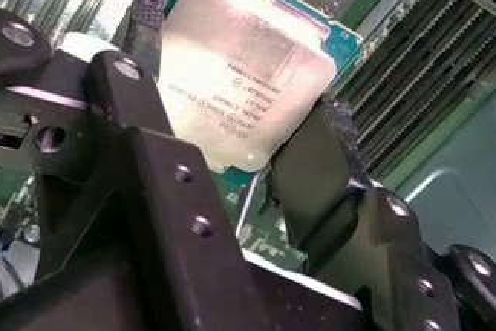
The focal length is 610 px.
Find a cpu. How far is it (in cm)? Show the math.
Pixel: (245, 89)
Endpoints: (163, 26), (306, 114)
Span in the image = sqrt((306 - 163)^2 + (114 - 26)^2) = 168 px
Physical span ≈ 4.2 cm
Distance from the camera = focal length * physical span / span in the image = 610 * 4.2 / 168 = 15.2 cm
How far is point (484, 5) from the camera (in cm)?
19.6
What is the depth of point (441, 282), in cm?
9.8
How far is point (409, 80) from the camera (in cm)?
21.1
